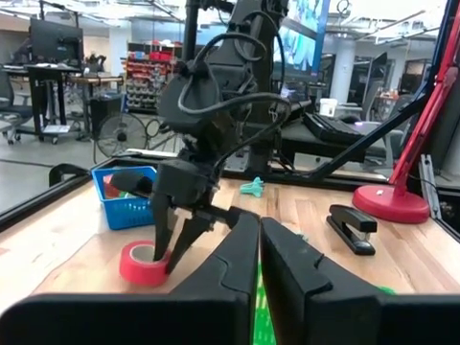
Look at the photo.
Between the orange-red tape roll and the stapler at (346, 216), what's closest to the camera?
the orange-red tape roll

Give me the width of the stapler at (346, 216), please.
0.054 metres

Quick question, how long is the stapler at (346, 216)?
0.087 metres

